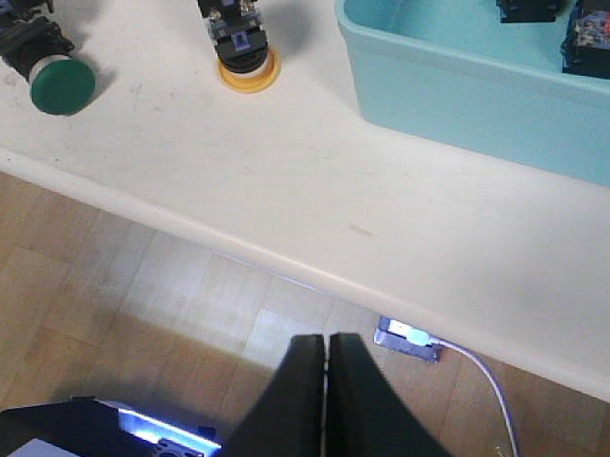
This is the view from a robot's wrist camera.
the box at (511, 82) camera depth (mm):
260
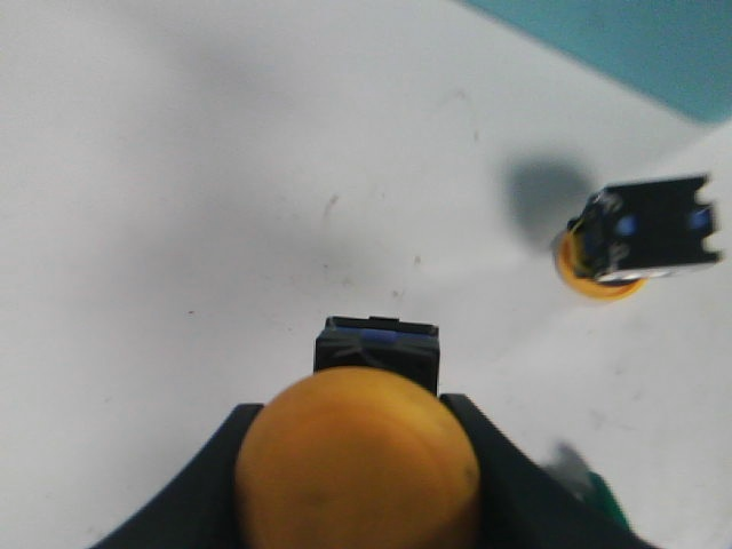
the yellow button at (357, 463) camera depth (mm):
83
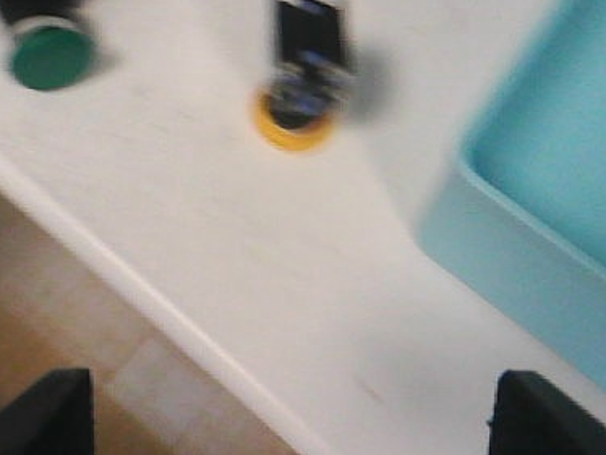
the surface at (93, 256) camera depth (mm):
354
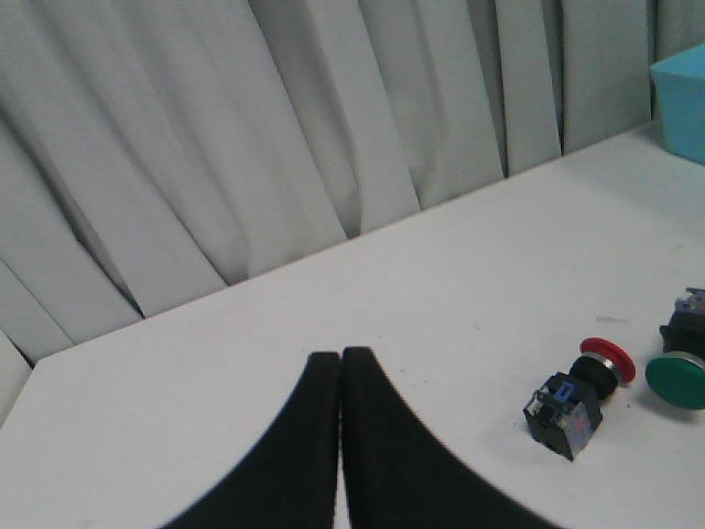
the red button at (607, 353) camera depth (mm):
352
